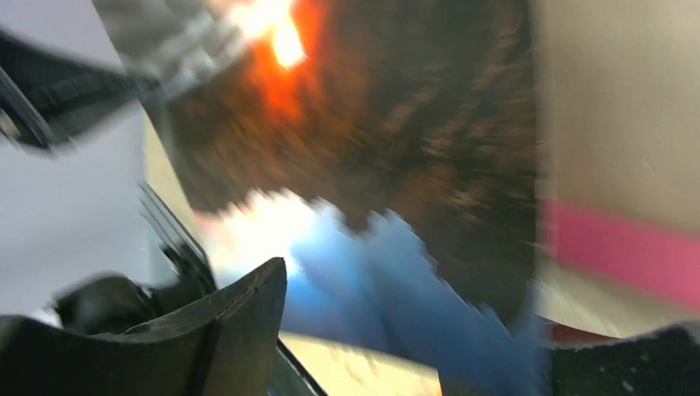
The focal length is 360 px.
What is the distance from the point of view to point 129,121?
584mm

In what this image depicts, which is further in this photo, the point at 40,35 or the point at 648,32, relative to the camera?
the point at 40,35

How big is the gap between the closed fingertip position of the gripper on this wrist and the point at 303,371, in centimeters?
22.6

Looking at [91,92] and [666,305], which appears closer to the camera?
[666,305]

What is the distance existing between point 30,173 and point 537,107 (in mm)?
678

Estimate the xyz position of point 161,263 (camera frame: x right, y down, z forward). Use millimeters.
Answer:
(-345, 107, 628)

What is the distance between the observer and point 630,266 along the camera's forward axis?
122 millimetres

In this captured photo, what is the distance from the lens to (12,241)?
54.5cm

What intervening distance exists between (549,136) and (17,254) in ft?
2.440

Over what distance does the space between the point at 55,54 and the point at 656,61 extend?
1.150 feet

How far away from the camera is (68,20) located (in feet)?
1.599

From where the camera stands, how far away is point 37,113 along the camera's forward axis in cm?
24.1

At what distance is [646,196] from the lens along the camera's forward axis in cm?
12.9

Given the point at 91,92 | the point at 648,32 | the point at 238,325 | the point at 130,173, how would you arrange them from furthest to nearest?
the point at 130,173, the point at 91,92, the point at 648,32, the point at 238,325

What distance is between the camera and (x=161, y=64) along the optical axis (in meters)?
0.289

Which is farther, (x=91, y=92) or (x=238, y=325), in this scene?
(x=91, y=92)

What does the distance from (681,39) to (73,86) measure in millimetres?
342

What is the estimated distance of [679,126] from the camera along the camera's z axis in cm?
12.1

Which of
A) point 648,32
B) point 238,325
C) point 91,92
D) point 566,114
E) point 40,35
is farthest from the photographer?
point 40,35

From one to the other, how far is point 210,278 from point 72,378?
1.447ft

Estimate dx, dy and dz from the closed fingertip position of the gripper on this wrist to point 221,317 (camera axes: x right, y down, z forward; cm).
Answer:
(-2.9, 0.0, -6.7)

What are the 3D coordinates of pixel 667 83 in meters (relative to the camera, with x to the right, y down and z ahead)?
(0.106, -0.041, 0.121)

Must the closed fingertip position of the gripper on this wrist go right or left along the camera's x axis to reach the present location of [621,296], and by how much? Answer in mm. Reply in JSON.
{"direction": "right", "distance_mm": 106}

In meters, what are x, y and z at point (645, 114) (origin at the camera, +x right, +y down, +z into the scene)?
(0.103, -0.032, 0.127)

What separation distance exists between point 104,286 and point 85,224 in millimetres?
292

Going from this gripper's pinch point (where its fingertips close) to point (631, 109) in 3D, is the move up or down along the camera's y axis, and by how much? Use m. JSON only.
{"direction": "up", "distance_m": 0.060}

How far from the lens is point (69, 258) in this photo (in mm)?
608
